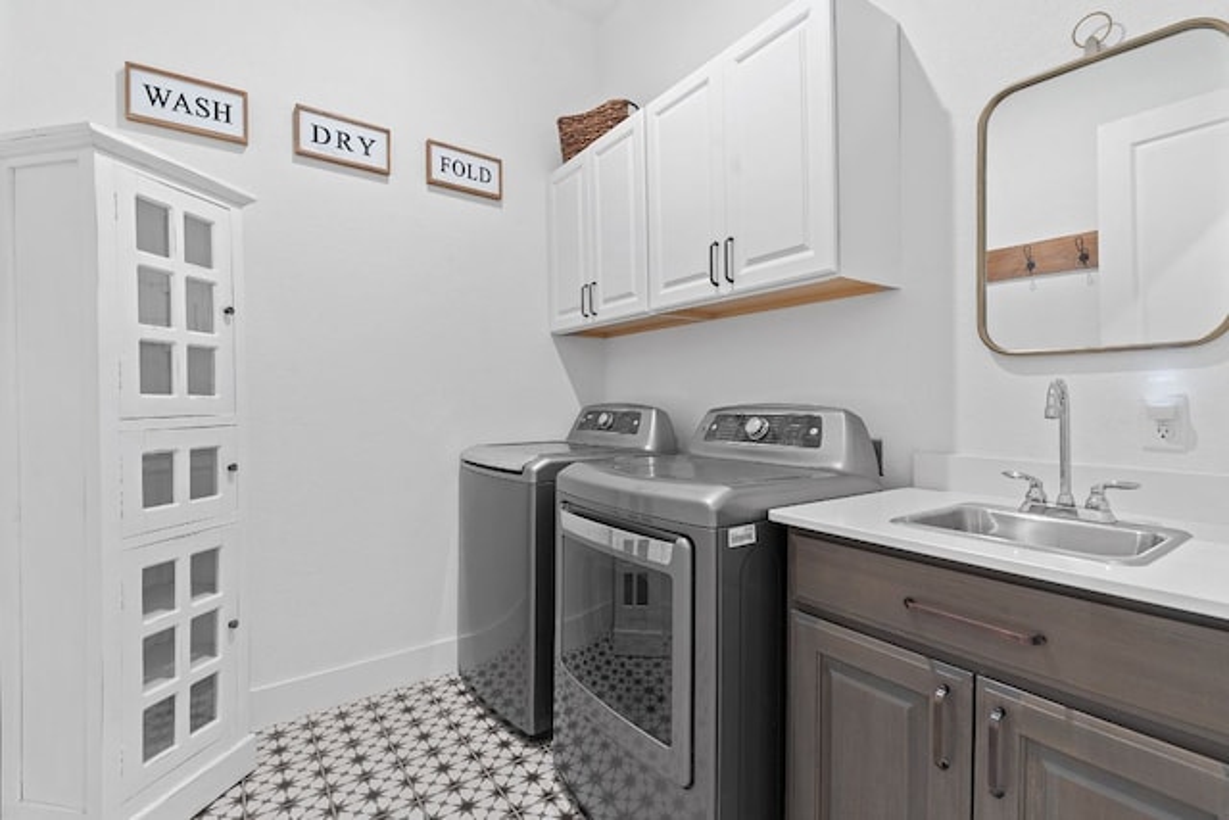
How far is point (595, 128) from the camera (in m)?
2.64
